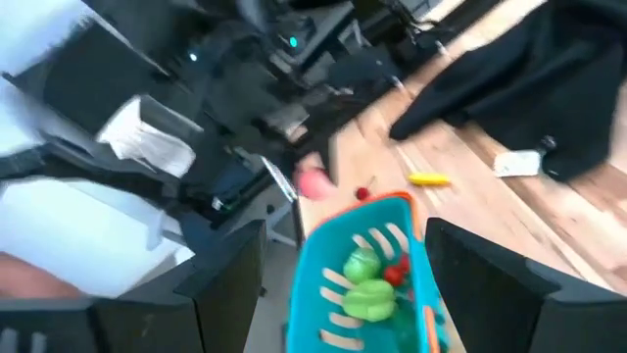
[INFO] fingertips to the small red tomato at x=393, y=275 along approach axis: 24.2 cm.
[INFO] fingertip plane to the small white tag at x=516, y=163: 28.9 cm.
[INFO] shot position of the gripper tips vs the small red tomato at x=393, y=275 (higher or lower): Higher.
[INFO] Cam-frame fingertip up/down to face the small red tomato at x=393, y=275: Down.
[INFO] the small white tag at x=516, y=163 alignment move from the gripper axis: Right 24.1 cm; down 6.9 cm.
